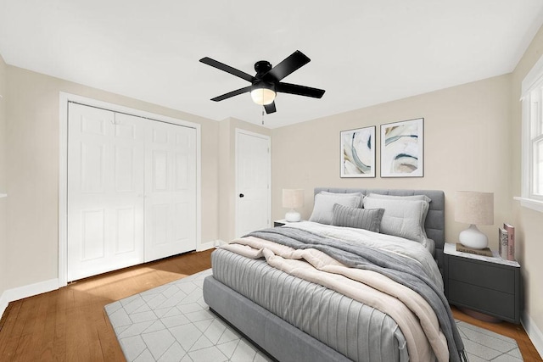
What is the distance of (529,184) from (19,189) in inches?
194

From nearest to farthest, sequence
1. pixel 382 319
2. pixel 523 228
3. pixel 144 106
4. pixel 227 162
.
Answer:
pixel 382 319, pixel 523 228, pixel 144 106, pixel 227 162

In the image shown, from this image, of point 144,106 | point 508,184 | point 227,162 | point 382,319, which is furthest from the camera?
point 227,162

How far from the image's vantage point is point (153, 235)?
11.3 feet

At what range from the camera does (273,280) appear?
5.21 feet

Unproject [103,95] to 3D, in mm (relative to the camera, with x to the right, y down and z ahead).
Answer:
(-2206, -1122, 2920)

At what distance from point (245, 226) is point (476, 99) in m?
3.78

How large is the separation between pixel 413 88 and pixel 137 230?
13.8ft

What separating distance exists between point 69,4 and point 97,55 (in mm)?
655

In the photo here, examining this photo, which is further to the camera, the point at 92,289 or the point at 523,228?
the point at 92,289

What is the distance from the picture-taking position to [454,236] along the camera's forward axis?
2705 mm

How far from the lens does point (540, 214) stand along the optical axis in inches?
66.3

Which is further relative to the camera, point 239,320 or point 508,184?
point 508,184

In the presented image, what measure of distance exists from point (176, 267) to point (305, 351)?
2.55 meters

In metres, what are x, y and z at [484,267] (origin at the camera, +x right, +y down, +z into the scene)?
(1.97, 0.80, 2.06)

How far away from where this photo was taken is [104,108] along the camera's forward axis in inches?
116

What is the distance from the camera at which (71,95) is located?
2676 millimetres

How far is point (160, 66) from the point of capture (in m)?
2.31

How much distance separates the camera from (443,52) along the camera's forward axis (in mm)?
2035

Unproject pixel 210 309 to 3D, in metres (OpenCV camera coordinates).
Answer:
(-0.59, 1.24, 2.15)

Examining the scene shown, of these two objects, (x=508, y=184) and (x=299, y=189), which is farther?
(x=299, y=189)

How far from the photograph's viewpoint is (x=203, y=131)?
400cm

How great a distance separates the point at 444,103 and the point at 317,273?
2.74 meters
